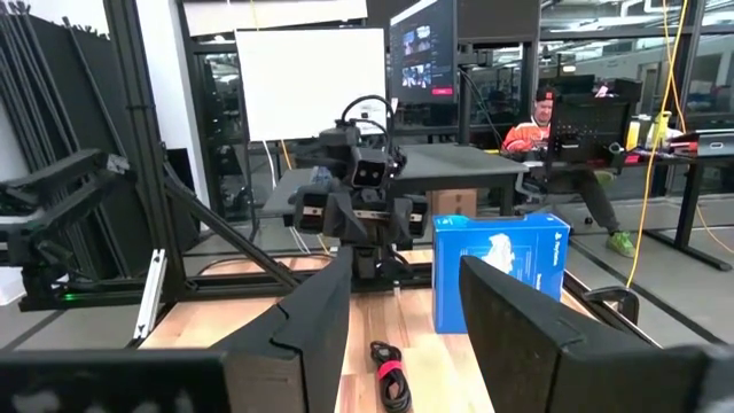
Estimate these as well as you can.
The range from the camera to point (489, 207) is 325 centimetres.
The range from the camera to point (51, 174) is 67 centimetres.
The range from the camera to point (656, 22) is 335 centimetres.
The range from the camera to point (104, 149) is 259 centimetres.
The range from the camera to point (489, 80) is 348 centimetres.
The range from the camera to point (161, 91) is 318 centimetres.
